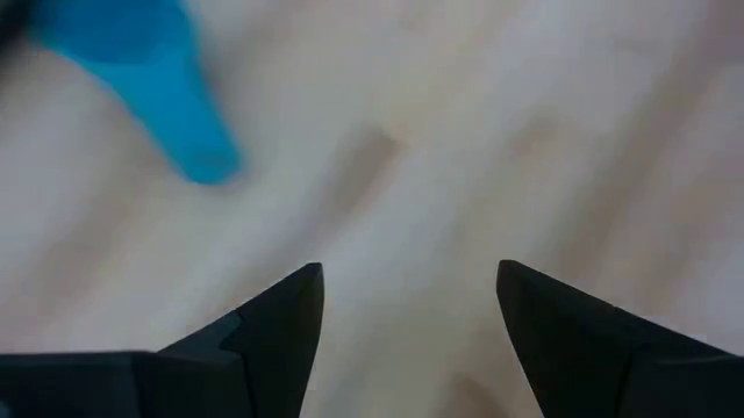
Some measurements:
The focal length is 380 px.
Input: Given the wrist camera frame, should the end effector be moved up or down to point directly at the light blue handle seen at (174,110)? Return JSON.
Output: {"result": "up"}
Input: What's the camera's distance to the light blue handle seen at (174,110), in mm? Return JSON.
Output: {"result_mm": 189}
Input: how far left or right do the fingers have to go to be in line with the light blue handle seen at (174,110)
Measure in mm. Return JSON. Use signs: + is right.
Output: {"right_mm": -112}
